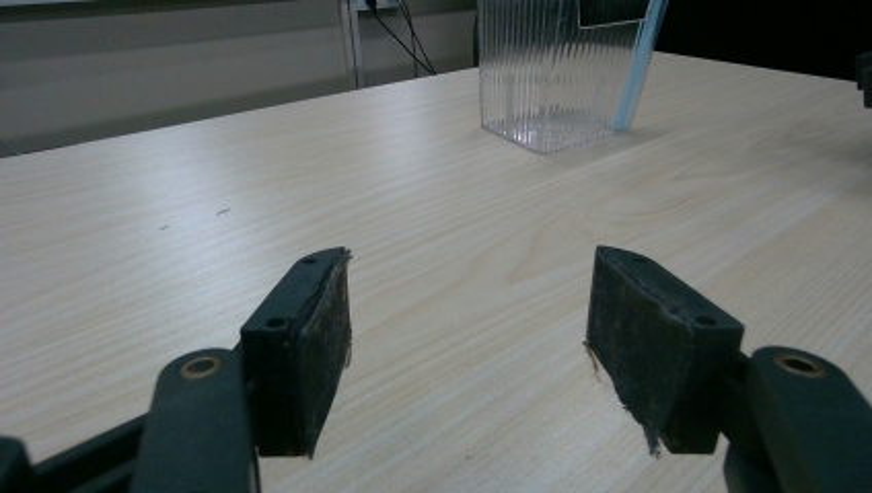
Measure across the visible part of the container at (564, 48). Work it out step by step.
Physical size ≈ 12.1 cm
Edges: (480, 77), (644, 77)
Apparent size = 644 − 480 = 164 px
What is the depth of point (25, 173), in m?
0.316
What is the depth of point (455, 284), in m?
0.203
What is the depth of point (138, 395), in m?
0.154
